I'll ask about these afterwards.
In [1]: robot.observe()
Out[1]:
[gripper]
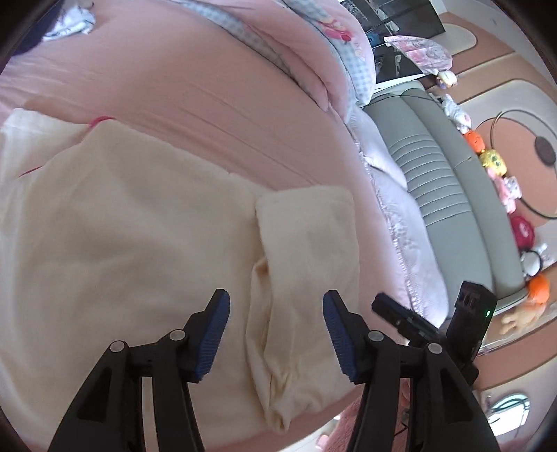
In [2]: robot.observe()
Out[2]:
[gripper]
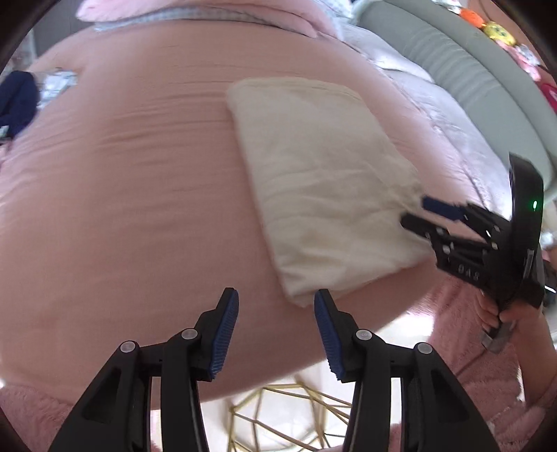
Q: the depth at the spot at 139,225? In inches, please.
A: 5.4
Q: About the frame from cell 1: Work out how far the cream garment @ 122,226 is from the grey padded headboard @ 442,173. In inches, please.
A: 48.1
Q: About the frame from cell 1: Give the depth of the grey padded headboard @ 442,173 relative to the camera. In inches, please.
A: 32.1
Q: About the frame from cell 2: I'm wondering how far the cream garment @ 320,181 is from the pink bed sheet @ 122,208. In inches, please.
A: 6.6
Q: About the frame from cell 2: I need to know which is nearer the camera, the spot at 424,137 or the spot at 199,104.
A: spot at 199,104
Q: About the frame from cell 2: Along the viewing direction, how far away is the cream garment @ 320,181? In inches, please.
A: 7.0
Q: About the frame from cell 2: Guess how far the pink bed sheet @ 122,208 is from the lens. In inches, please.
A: 5.4
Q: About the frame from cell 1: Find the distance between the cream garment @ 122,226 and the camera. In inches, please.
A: 4.5
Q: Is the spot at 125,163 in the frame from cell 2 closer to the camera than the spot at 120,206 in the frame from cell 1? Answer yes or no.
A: no
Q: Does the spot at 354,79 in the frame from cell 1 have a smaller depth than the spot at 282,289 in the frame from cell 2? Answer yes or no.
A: no
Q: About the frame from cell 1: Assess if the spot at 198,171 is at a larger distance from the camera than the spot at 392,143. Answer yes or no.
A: no
